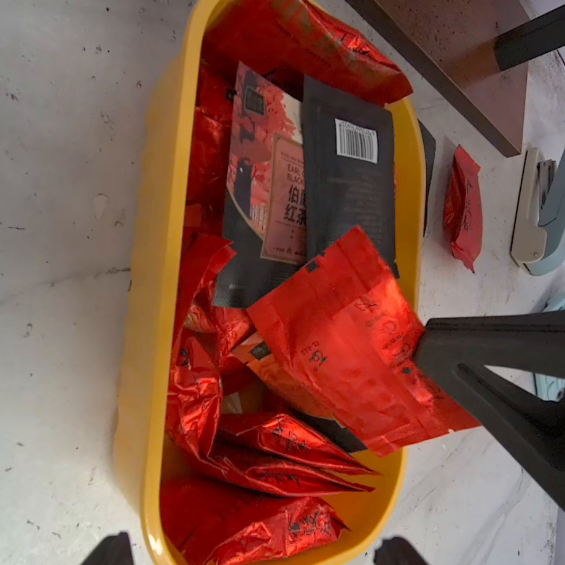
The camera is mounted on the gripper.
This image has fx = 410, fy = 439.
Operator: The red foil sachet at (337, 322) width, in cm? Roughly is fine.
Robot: 5 cm
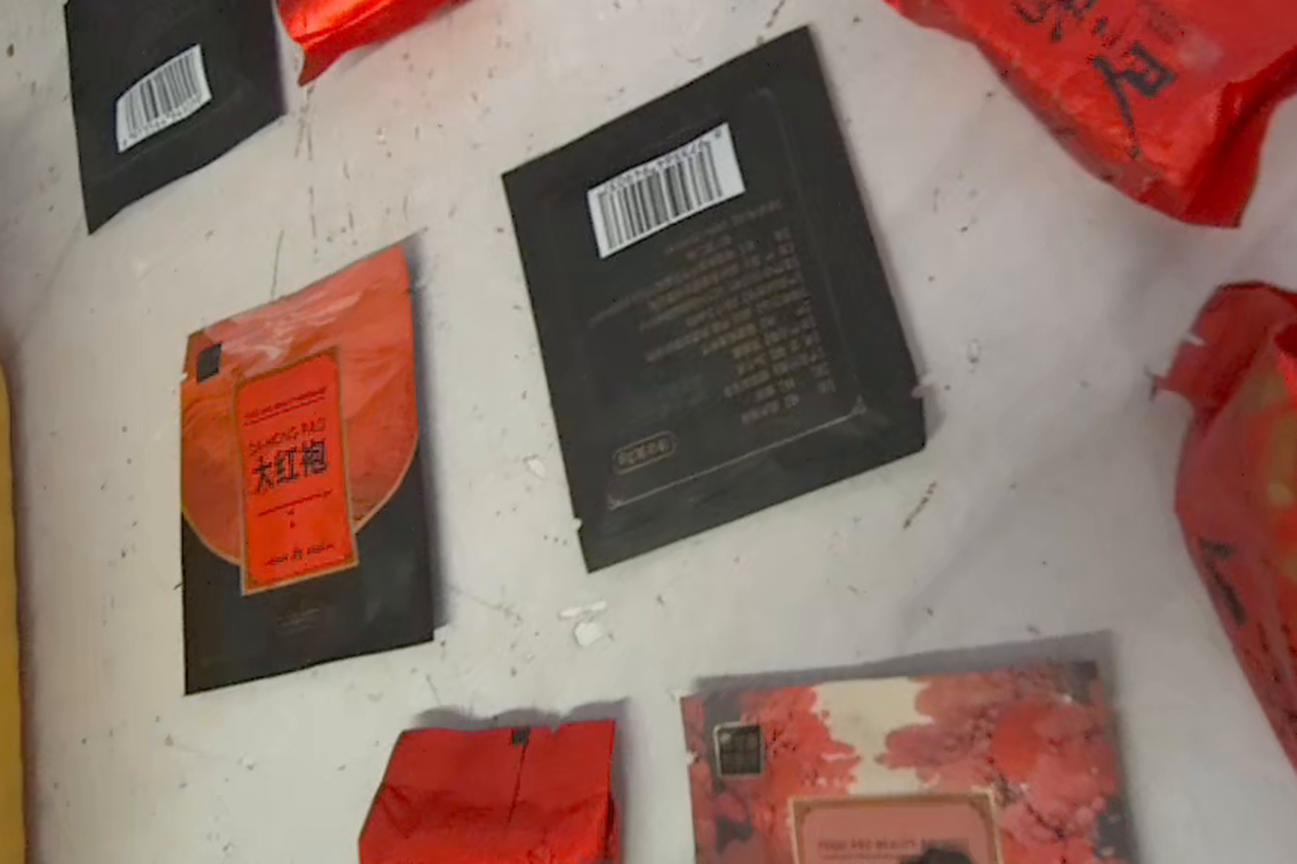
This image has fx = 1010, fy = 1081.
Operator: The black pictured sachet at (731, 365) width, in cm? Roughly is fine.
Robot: 8 cm
